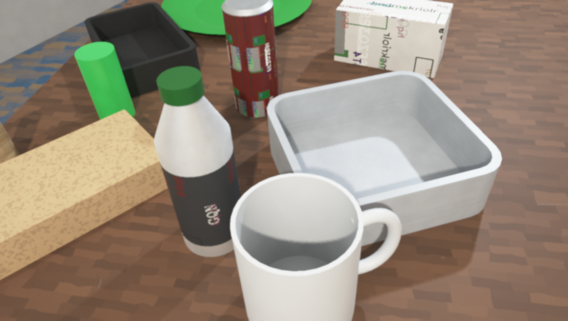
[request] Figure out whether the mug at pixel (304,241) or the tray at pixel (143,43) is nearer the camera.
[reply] the mug
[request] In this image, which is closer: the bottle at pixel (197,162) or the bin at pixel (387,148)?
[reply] the bottle
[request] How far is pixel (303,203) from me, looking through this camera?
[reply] about 340 mm
